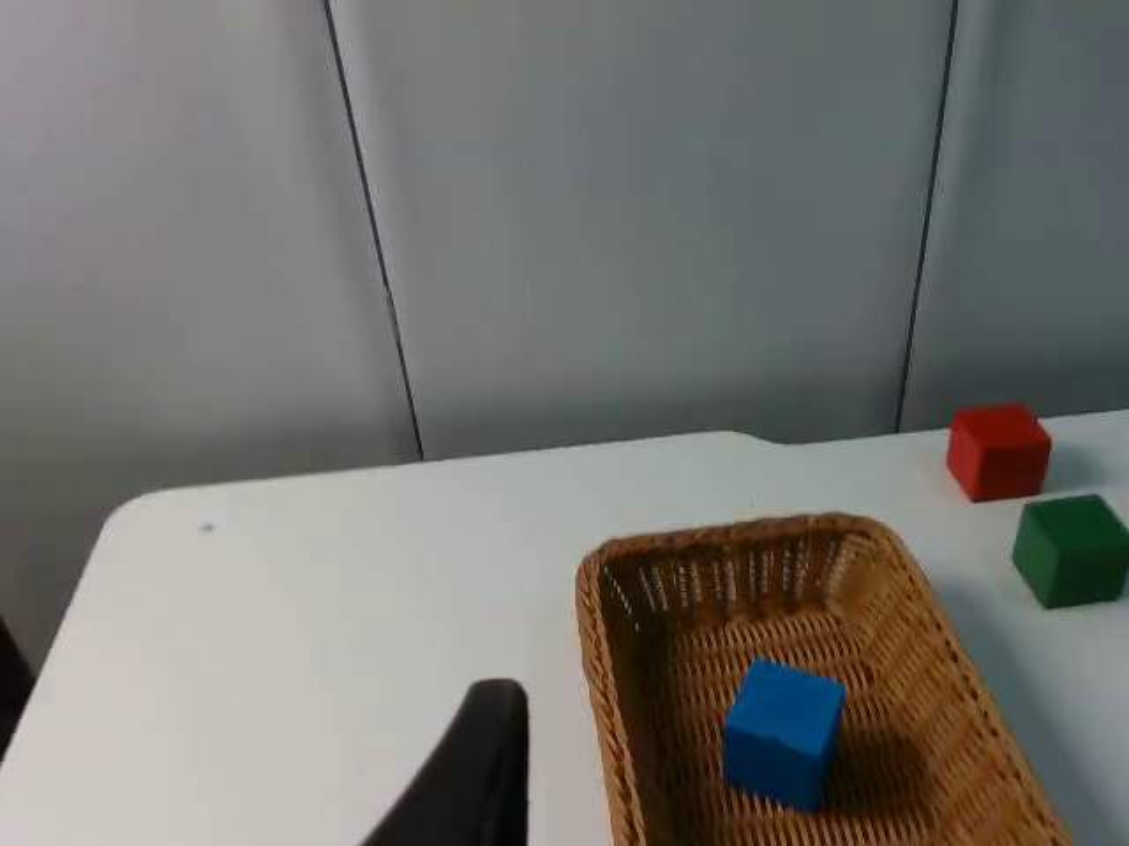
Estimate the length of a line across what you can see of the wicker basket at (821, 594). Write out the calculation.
True size ≈ 20.2 cm
Edge pixels: (588, 681), (980, 679)
Apparent size = √((980 - 588)² + (681 - 679)²) = 392 px
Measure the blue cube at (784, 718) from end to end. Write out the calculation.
True size ≈ 6.8 cm
Edge pixels: (763, 796), (798, 672)
Apparent size = √((798 - 763)² + (796 - 672)²) = 129 px
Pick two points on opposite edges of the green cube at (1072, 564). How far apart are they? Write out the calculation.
True size ≈ 6.5 cm
Edge pixels: (1064, 499), (1077, 603)
Apparent size = √((1077 - 1064)² + (603 - 499)²) = 105 px
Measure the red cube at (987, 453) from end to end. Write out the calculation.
True size ≈ 7.0 cm
Edge pixels: (947, 457), (1050, 447)
Apparent size = √((1050 - 947)² + (457 - 447)²) = 103 px
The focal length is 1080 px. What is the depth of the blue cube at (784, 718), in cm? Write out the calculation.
Distance = focal length · true size / apparent size = 1080 · 6.8 / 129 = 56.9 cm
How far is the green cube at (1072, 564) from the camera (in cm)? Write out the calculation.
Distance = focal length · true size / apparent size = 1080 · 6.5 / 105 = 66.9 cm
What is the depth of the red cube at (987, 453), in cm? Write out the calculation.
Distance = focal length · true size / apparent size = 1080 · 7.0 / 103 = 73.4 cm
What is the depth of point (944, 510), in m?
0.768
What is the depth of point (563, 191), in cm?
78.4
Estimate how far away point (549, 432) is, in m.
0.924
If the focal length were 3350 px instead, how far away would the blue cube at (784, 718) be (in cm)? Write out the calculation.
Distance = focal length · true size / apparent size = 3350 · 6.8 / 129 = 176.6 cm
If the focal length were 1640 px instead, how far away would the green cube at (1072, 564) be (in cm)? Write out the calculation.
Distance = focal length · true size / apparent size = 1640 · 6.5 / 105 = 101.5 cm
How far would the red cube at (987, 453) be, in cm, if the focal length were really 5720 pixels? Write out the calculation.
Distance = focal length · true size / apparent size = 5720 · 7.0 / 103 = 388.7 cm
